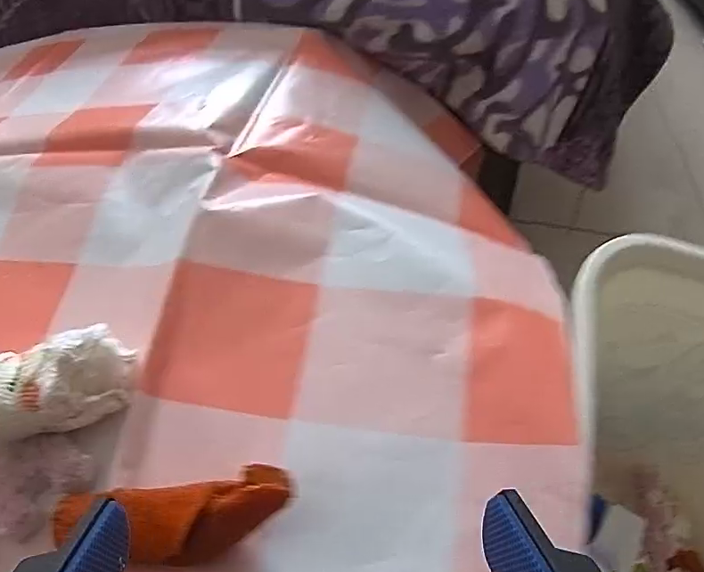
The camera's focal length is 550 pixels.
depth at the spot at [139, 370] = 185 millimetres
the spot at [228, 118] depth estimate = 271 millimetres
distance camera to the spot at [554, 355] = 187 millimetres
